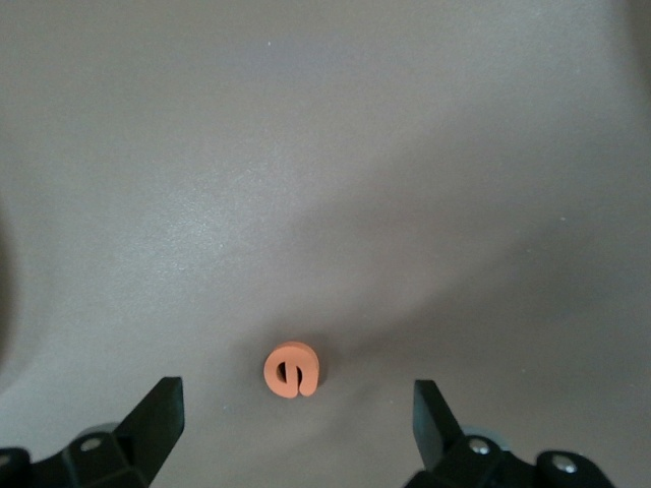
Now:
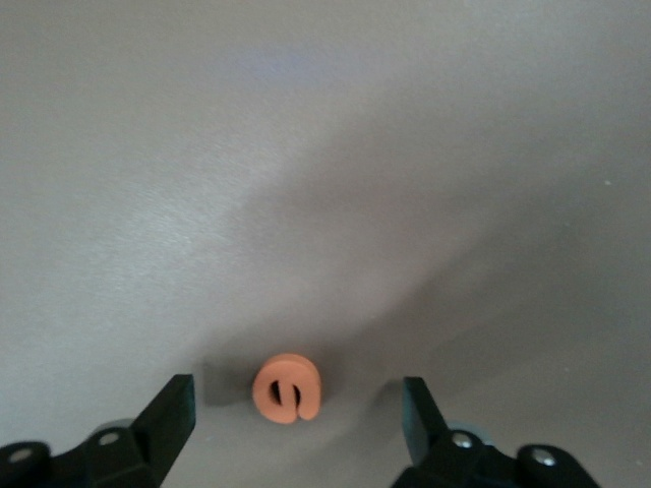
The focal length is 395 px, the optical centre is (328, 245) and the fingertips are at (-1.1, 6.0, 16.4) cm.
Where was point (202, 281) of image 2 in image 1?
[229, 278]
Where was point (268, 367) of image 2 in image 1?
[277, 351]
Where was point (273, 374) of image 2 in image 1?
[281, 357]
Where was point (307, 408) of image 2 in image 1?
[307, 386]
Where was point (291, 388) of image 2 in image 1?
[295, 369]
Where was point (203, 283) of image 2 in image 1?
[229, 279]
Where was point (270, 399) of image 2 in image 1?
[277, 376]
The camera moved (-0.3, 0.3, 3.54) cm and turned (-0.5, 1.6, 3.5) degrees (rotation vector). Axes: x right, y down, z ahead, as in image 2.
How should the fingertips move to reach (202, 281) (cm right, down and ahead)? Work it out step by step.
In image 1: (229, 278)
Lens distortion: small
With the camera's turn undone = (229, 278) rotated by (0.5, -1.6, -3.5) degrees = (219, 281)
Shift in x = 219 - 202 = 17 px
Pixels from centre = 219 - 328 = -109 px
Depth = (focal length * move right - pixels from centre * move ahead) / shift = (395 * (-0.3) - (-109) * 3.54) / 17 = (-118.5 - (-385.86)) / 17 = 267.36 / 17 = 15.7 cm
Right of the camera = (x - centre x) * depth / focal length = (202 - 328) * 15.7 / 395 = -5.0 cm
Down from the camera = (y - centre y) * depth / focal length = (281 - 245) * 15.7 / 395 = 1.4 cm
From the fingertips = (right, down, depth) - fingertips = (-5.0, 1.4, 15.7) - (-1.1, 6.0, 16.4) = (-3.9, -4.6, -0.7) cm
Between the fingers? no
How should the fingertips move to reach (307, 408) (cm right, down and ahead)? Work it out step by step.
In image 1: (307, 386)
Lens distortion: small
With the camera's turn undone = (307, 386) rotated by (0.5, -1.6, -3.5) degrees = (305, 384)
Shift in y = 384 - 408 = -24 px
Pixels from centre = 384 - 245 = 139 px
Depth = (focal length * move down - pixels from centre * move ahead) / shift = (395 * 0.3 - 139 * 3.54) / (-24) = (118.5 - 492.06) / (-24) = -373.56 / (-24) = 15.6 cm
Right of the camera = (x - centre x) * depth / focal length = (307 - 328) * 15.6 / 395 = -0.8 cm
Down from the camera = (y - centre y) * depth / focal length = (408 - 245) * 15.6 / 395 = 6.4 cm
From the fingertips = (right, down, depth) - fingertips = (-0.8, 6.4, 15.6) - (-1.1, 6.0, 16.4) = (0.3, 0.4, -0.8) cm
Between the fingers? yes
